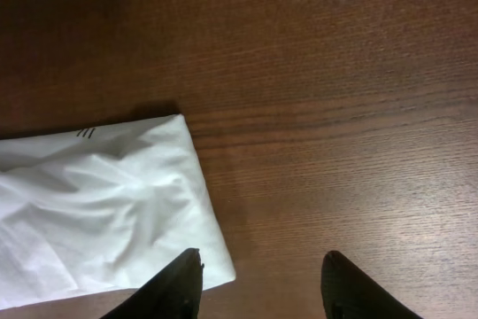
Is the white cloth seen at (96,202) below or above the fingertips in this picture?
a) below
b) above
b
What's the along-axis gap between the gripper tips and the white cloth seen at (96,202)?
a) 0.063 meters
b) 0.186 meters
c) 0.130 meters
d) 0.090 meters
c
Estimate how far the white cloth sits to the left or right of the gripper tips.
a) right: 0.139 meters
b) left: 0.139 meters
b
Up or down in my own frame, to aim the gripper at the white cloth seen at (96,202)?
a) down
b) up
a
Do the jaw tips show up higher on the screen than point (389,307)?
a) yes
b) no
a
